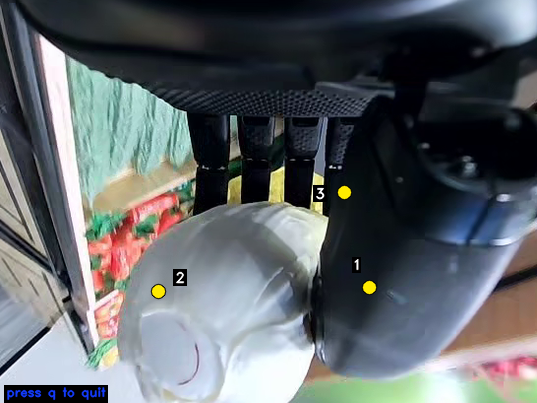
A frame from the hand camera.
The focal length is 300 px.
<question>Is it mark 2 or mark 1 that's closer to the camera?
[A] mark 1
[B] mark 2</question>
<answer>A</answer>
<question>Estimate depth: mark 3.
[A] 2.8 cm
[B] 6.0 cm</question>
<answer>B</answer>
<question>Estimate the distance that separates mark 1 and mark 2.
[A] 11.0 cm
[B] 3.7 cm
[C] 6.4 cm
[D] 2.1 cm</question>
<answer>C</answer>
